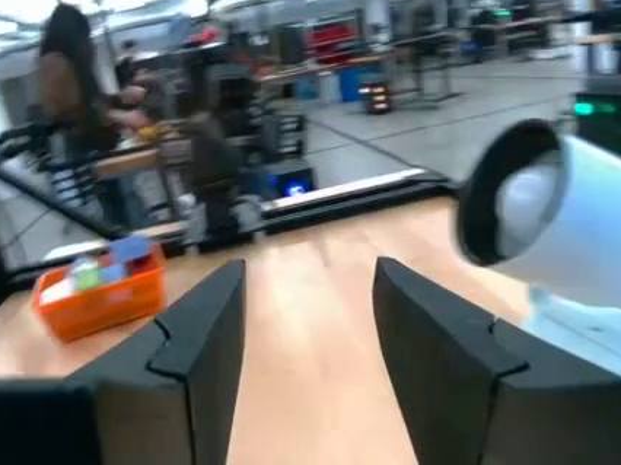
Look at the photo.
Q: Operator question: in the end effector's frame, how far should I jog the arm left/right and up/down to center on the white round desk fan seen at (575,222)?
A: 0.171 m to the right / 0.056 m down.
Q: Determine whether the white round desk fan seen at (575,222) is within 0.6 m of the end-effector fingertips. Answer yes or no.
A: Yes.
